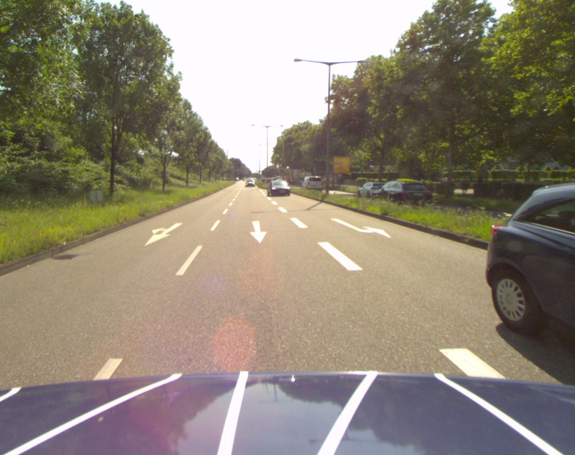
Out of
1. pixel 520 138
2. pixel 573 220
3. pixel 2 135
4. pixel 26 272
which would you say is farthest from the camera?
pixel 520 138

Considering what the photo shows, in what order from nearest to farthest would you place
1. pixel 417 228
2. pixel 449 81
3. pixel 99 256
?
pixel 99 256
pixel 417 228
pixel 449 81

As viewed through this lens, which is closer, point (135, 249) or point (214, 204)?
point (135, 249)

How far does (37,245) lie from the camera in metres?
7.80

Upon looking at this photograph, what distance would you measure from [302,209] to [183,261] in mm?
12866

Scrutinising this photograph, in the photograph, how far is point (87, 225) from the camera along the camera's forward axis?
10907 millimetres

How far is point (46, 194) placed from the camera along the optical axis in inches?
751

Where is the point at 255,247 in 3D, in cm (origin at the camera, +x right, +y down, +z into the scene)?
(-89, 46, 973)

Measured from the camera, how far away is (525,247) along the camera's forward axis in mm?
3776

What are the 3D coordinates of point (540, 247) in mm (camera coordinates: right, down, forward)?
(2189, 147, 3687)

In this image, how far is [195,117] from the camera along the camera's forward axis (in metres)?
36.3

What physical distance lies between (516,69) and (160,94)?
58.3 ft

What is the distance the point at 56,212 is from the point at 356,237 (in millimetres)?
10808

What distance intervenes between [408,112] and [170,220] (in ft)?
63.6

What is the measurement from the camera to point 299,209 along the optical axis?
2020 cm

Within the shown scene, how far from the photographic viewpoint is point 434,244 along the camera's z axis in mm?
9663

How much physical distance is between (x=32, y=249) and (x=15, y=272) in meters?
1.02

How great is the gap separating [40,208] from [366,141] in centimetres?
4029

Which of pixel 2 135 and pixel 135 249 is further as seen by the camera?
pixel 2 135

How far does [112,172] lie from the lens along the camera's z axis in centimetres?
2726

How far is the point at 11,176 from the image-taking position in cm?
1773

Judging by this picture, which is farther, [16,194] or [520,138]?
[520,138]

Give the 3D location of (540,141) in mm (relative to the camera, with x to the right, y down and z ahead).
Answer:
(17849, -6309, 29092)
